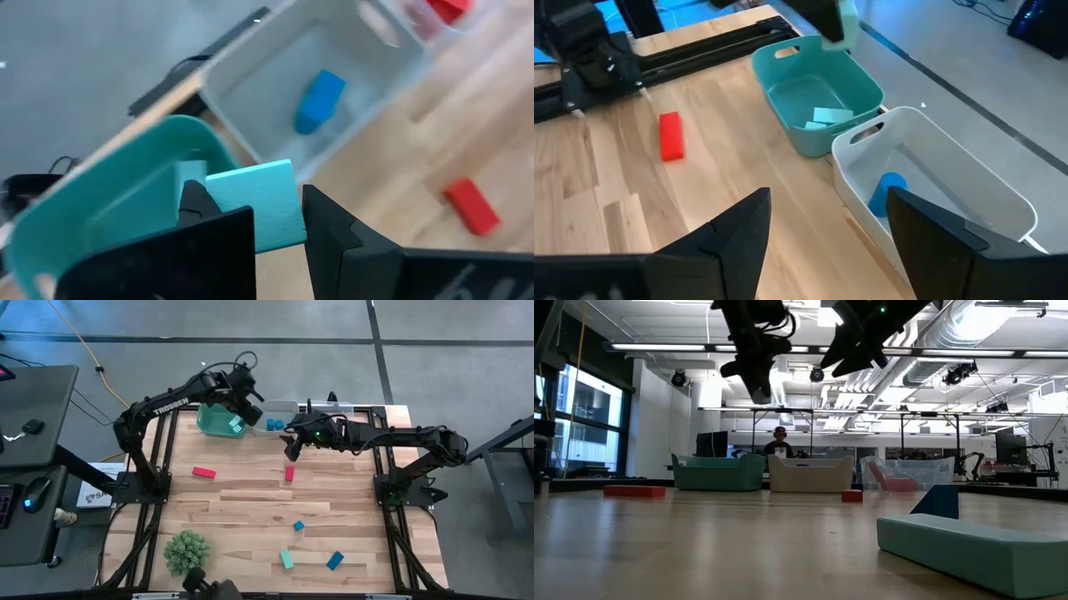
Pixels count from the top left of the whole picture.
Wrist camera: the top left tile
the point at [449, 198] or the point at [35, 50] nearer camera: the point at [449, 198]
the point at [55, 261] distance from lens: 25.6 cm
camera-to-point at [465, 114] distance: 33.0 cm
